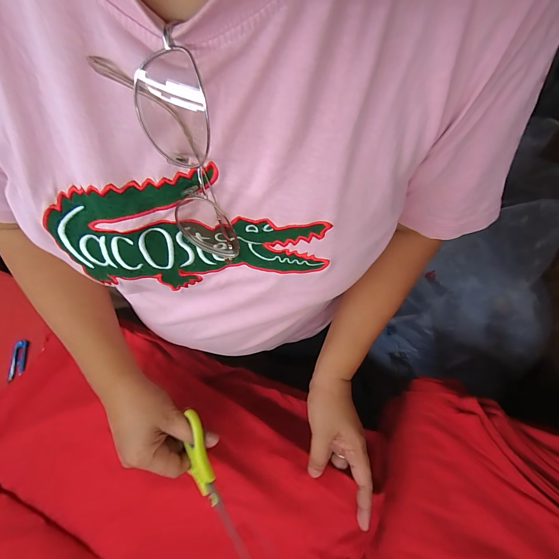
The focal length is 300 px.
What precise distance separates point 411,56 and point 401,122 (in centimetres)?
3.4

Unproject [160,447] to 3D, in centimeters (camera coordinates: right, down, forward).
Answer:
(-13.6, 19.2, 34.2)

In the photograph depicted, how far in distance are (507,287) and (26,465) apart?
1.01 m

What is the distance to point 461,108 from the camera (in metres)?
0.19

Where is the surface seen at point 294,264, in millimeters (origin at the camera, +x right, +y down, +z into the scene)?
(11, -12, 232)

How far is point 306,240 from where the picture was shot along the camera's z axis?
0.22m

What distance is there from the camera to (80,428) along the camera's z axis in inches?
18.53

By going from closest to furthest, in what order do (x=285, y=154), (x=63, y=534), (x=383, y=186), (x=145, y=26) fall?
(x=145, y=26) → (x=285, y=154) → (x=383, y=186) → (x=63, y=534)

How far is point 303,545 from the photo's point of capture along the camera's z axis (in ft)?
1.17

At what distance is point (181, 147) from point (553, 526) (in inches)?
22.47

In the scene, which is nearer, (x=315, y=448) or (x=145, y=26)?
(x=145, y=26)

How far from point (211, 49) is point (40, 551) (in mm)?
594

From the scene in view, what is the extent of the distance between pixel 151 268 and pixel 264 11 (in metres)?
0.18

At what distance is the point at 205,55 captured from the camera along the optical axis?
0.15 meters

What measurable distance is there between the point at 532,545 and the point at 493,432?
124mm

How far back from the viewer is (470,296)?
2.476 feet

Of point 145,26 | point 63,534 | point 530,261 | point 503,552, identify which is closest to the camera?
point 145,26

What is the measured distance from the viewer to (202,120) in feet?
0.55

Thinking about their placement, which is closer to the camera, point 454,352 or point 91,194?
point 91,194

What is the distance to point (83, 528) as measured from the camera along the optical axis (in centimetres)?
41.1

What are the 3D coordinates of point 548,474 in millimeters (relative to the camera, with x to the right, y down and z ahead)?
(341, 247, 379)

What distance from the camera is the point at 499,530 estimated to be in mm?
373

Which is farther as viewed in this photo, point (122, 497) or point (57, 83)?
point (122, 497)
